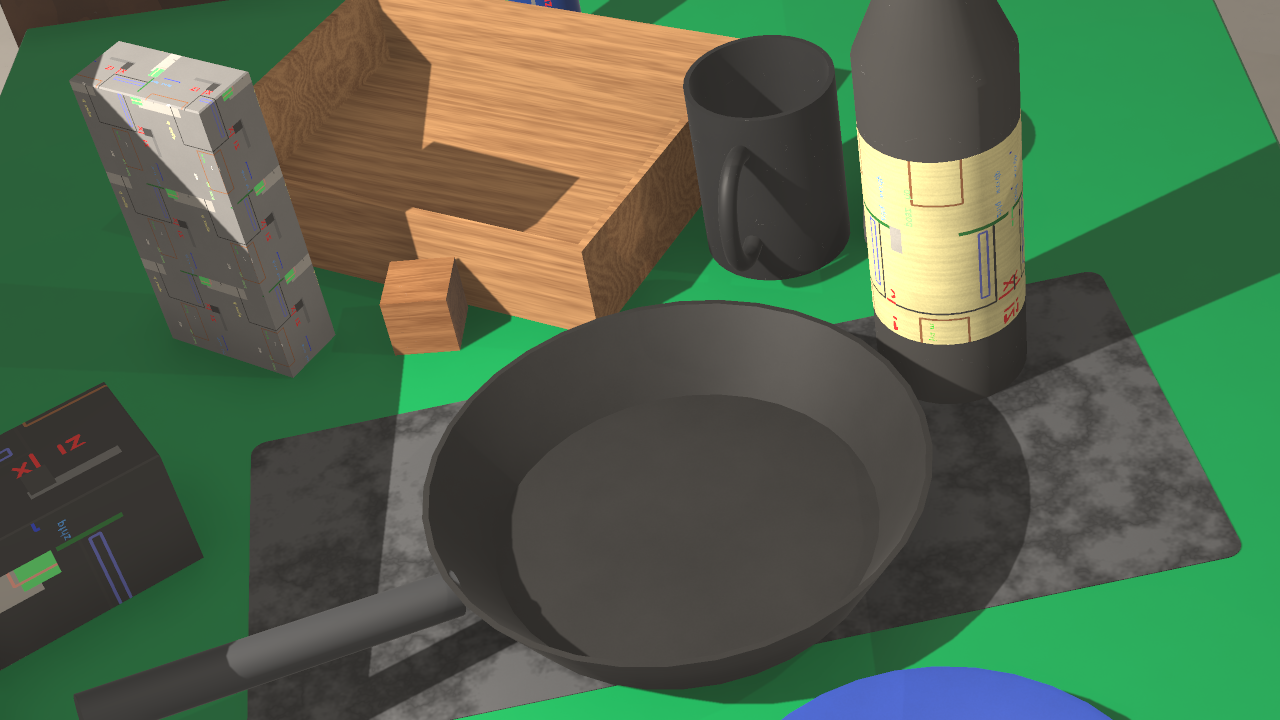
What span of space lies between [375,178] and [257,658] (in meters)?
0.431

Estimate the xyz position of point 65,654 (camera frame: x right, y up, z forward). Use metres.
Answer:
(-0.277, -0.142, 0.953)

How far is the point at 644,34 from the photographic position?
1190 millimetres

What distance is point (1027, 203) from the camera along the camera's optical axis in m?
1.102

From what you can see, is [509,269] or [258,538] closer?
[258,538]

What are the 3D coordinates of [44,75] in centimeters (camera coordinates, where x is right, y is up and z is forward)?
(-41.3, 19.7, 136.8)

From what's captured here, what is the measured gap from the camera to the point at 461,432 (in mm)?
969

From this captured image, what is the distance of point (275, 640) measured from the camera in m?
0.858

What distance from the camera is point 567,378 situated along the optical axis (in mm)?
1007

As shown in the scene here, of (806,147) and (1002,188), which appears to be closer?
(1002,188)

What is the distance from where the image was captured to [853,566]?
2.999 feet

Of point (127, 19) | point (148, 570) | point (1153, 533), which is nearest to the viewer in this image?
point (1153, 533)

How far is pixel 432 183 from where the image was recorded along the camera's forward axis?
1.197 meters

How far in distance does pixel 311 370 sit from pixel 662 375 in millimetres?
204

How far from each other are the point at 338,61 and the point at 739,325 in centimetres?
39.6

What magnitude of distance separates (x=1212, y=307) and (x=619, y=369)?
307mm

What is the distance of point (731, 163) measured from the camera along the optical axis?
3.329 feet

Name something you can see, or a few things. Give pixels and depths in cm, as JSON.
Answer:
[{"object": "block", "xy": [424, 306], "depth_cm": 106.0}, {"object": "pan", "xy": [634, 508], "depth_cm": 96.3}]
